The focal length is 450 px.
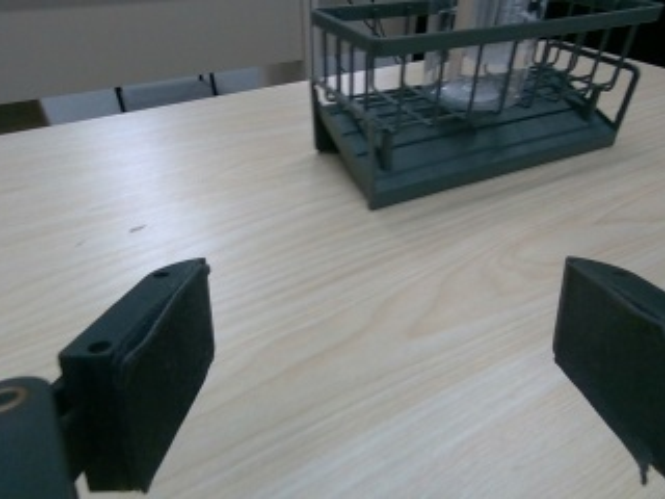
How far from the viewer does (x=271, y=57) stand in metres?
1.66

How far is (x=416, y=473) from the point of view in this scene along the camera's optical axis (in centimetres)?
16.3

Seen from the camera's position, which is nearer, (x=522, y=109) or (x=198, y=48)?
(x=522, y=109)

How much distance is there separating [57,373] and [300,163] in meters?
0.22

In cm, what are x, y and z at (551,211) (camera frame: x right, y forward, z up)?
(15.0, 30.3, 2.6)

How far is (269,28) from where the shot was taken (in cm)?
159.0

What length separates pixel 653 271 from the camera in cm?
25.2

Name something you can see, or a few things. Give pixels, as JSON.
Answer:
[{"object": "wire basket", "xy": [474, 98]}, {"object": "clear cup", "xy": [489, 48]}]

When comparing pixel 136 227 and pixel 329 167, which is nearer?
pixel 136 227

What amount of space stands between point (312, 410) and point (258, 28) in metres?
1.64

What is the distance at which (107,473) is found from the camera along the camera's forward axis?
0.07 metres

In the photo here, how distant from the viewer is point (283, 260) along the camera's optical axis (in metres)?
0.26

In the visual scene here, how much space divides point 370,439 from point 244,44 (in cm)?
165.3

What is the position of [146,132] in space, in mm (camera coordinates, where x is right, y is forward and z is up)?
(-162, 399, 103)

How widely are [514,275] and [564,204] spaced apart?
9.6cm

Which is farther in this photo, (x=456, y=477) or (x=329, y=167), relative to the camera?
(x=329, y=167)

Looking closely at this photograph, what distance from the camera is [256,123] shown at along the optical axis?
0.41 m

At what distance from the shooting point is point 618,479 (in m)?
0.16
